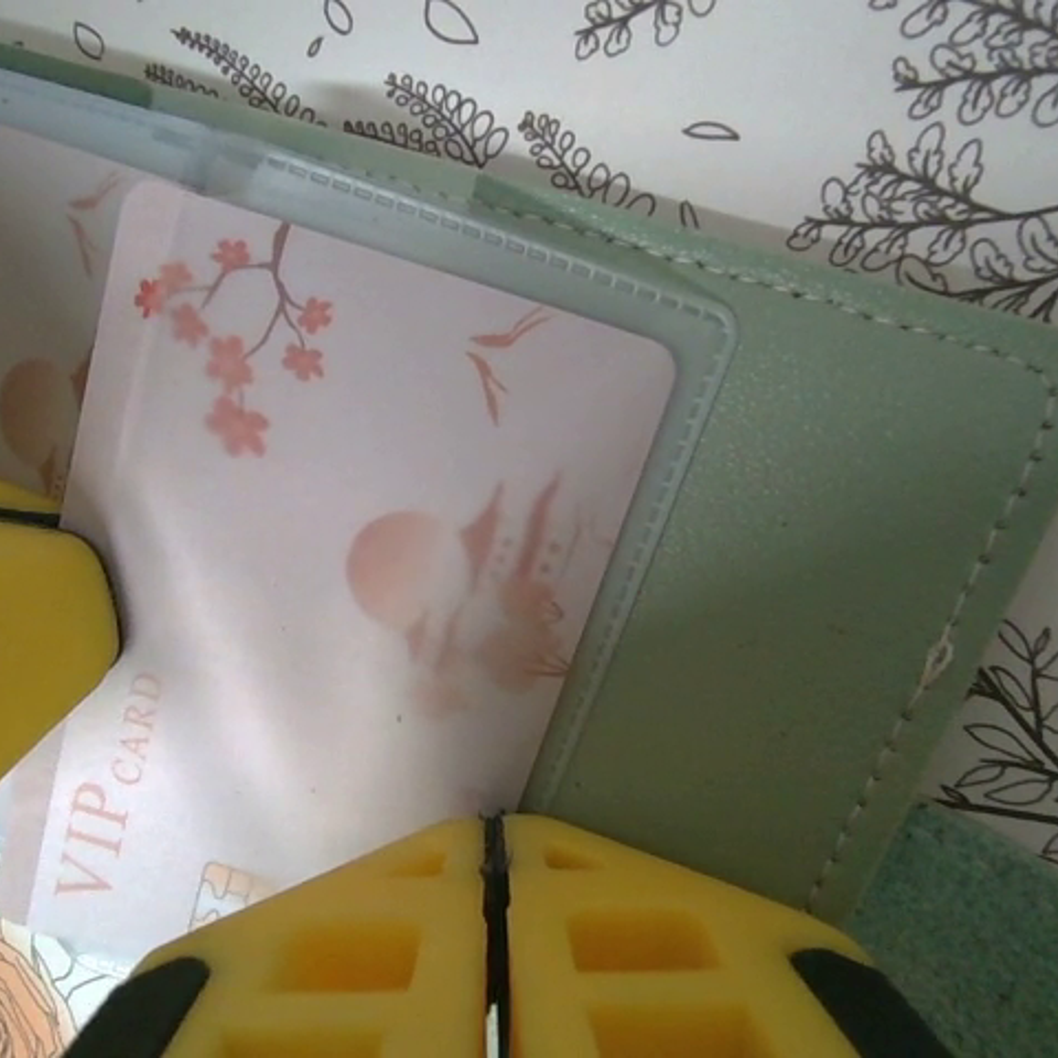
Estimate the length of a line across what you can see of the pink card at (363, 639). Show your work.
Actual size ≈ 5.2 cm
Endpoints: (107, 559), (555, 700)
Apparent size = √((555 - 107)² + (700 - 559)²) = 470 px
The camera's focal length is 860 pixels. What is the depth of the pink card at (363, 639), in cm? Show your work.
Distance = focal length × actual size / apparent size = 860 × 5.2 / 470 = 9.5 cm
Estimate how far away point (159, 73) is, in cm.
10.0
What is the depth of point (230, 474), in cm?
9.3
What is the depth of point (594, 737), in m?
0.09
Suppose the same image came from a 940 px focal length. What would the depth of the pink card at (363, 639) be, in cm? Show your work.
Distance = focal length × actual size / apparent size = 940 × 5.2 / 470 = 10.4 cm
